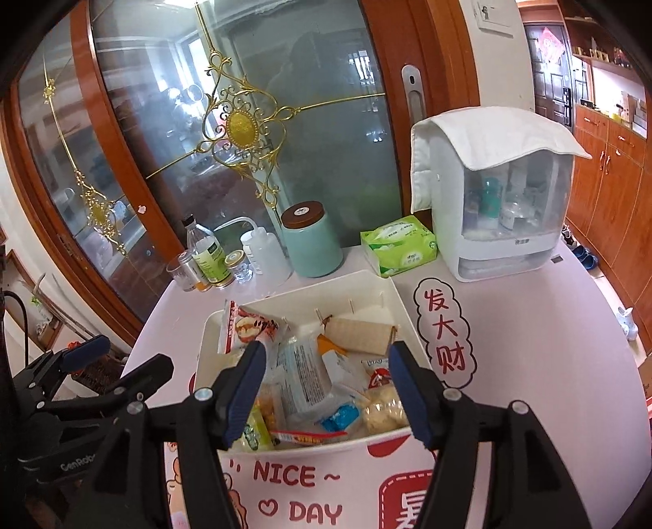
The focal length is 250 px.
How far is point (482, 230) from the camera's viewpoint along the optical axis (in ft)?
1.080

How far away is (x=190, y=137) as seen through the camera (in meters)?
0.420

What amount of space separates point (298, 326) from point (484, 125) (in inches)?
17.17

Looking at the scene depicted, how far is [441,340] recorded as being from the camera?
13.80 inches

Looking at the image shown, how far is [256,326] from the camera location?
35.7 centimetres

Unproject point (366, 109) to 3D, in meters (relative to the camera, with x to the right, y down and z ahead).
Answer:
(0.076, -0.328, 0.392)

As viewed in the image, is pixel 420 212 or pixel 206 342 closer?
pixel 206 342

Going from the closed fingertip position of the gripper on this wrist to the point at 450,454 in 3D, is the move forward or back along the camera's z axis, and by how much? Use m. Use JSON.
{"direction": "back", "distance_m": 0.080}

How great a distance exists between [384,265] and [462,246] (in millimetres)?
149

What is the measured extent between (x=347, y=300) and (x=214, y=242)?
33.9cm

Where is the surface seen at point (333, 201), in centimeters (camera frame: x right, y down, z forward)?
(1.5, -17.7, 54.3)

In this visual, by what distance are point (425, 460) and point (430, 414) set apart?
0.264m

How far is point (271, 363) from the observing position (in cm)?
34.8

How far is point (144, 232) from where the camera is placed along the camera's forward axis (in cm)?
65.3

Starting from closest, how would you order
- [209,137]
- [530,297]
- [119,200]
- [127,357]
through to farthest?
[530,297] → [209,137] → [119,200] → [127,357]

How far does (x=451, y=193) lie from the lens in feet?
1.042

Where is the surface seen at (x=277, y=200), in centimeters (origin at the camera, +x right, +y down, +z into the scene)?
(-11.3, -18.1, 54.0)

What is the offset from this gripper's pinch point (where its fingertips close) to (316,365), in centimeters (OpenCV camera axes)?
(-1.6, 8.4, 20.8)

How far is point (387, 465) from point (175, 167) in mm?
699

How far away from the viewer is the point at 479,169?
0.236 metres

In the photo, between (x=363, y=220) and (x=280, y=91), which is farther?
(x=363, y=220)

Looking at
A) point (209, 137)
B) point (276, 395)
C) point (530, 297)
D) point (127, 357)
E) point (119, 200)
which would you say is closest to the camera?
point (276, 395)

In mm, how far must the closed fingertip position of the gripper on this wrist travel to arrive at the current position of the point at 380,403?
184

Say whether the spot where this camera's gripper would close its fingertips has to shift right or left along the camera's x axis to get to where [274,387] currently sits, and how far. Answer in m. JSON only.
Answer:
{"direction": "left", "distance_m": 0.070}

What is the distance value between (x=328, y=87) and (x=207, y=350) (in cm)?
51.2

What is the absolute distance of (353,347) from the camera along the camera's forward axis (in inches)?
14.62
